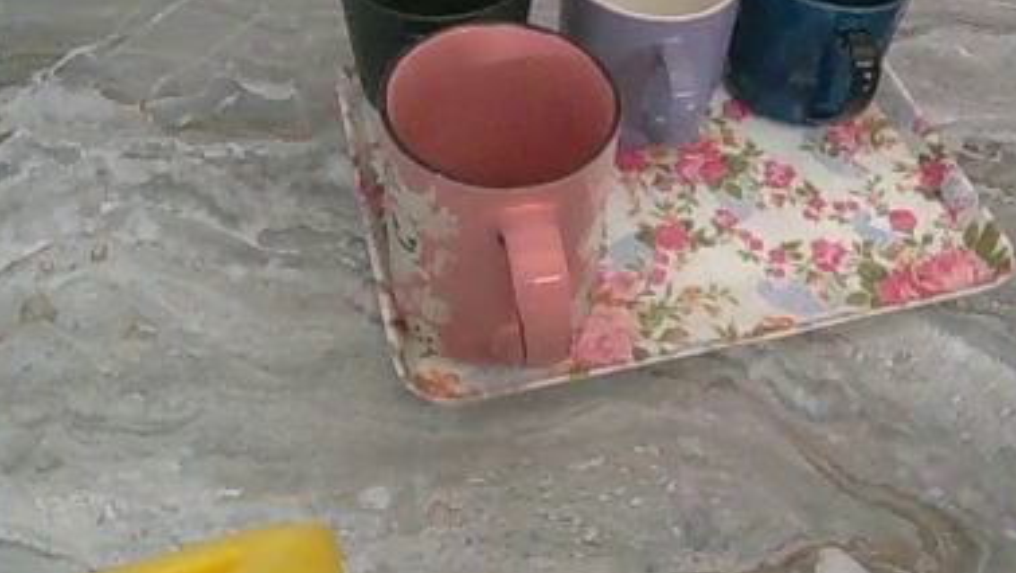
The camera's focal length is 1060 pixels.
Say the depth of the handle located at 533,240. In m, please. From the lens, the handle located at 533,240 is about 0.350 m away.
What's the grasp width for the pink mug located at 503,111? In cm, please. The breadth of the pink mug located at 503,111 is about 8.0 cm.
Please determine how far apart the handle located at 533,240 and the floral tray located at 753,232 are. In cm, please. The 3D distance between the handle located at 533,240 and the floral tray located at 753,232 comes to 18.3 cm.
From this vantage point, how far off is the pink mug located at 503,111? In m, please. Looking through the camera, the pink mug located at 503,111 is about 0.424 m away.
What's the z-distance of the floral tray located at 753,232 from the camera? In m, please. Relative to the camera, the floral tray located at 753,232 sits at a depth of 0.512 m.
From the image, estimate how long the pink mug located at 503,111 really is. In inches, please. The length of the pink mug located at 503,111 is about 5.4 in.
